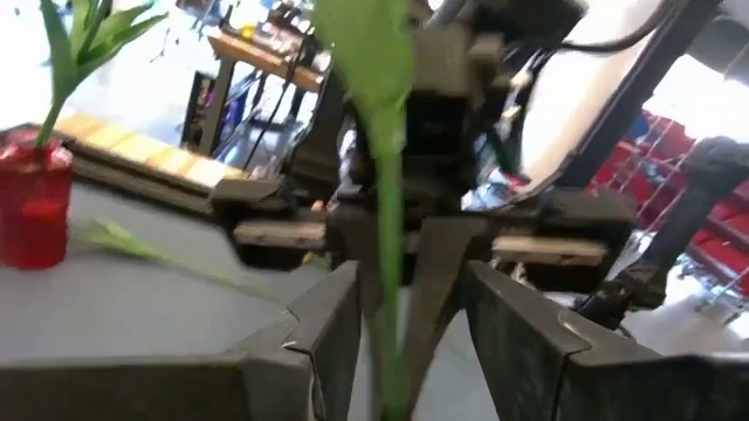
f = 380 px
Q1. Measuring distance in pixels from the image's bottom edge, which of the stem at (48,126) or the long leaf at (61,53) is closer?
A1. The stem.

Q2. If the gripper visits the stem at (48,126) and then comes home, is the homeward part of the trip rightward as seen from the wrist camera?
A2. Yes.

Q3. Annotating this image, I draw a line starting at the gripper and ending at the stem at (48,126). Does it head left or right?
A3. Left.

